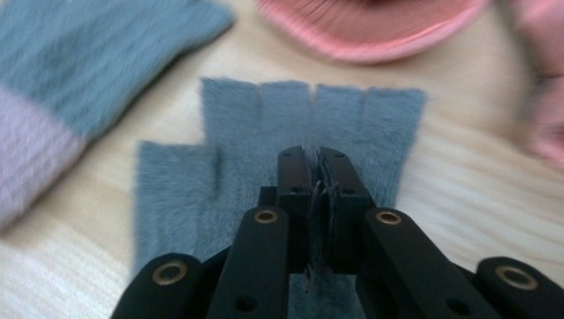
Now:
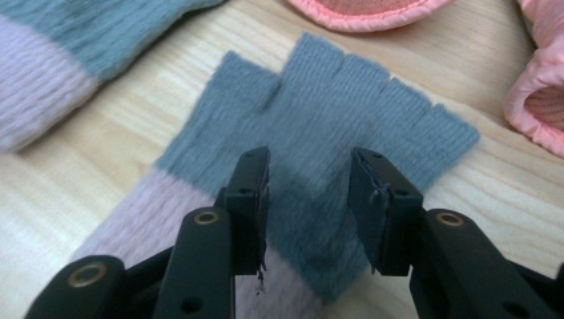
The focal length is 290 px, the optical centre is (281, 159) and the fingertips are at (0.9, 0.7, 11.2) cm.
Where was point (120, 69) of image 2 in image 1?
[110, 122]
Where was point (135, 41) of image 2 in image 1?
[125, 89]
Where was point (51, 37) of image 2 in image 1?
[27, 93]
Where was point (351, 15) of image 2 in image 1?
[358, 44]
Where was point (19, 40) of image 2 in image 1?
out of view
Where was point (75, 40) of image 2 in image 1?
[56, 93]
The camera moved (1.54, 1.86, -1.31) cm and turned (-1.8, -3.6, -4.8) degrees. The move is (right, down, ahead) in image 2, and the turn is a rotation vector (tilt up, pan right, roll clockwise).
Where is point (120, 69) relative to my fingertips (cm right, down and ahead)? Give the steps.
In image 1: (110, 122)
Lens distortion: small
Corrected for the turn = (110, 122) rotated by (1.8, 3.6, 4.8) degrees = (137, 101)
Disparity in y = 101 - 69 = 32 px
Pixels from centre = 101 - 159 = -58 px
Depth = (focal length * move down - pixels from centre * move ahead) / disparity = (290 * 1.86 - (-58) * (-1.31)) / 32 = (539.4 - 75.98) / 32 = 463.42 / 32 = 14.5 cm
Right of the camera = (x - centre x) * depth / focal length = (120 - 281) * 14.5 / 290 = -8.1 cm
Down from the camera = (y - centre y) * depth / focal length = (69 - 159) * 14.5 / 290 = -4.5 cm
From the fingertips = (right, down, depth) - fingertips = (-8.1, -4.5, 14.5) - (0.9, 0.7, 11.2) = (-9.0, -5.2, 3.3) cm
Would closing now pinch that exact spot? no
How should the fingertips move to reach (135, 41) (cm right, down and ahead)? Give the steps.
In image 1: (125, 89)
Lens distortion: small
Corrected for the turn = (125, 89) rotated by (1.8, 3.6, 4.8) degrees = (153, 70)
Disparity in y = 70 - 41 = 29 px
Pixels from centre = 70 - 159 = -89 px
Depth = (focal length * move down - pixels from centre * move ahead) / disparity = (290 * 1.86 - (-89) * (-1.31)) / 29 = (539.4 - 116.59) / 29 = 422.81 / 29 = 14.6 cm
Right of the camera = (x - centre x) * depth / focal length = (135 - 281) * 14.6 / 290 = -7.4 cm
Down from the camera = (y - centre y) * depth / focal length = (41 - 159) * 14.6 / 290 = -5.9 cm
From the fingertips = (right, down, depth) - fingertips = (-7.4, -5.9, 14.6) - (0.9, 0.7, 11.2) = (-8.3, -6.6, 3.4) cm
Would closing now pinch that exact spot? no
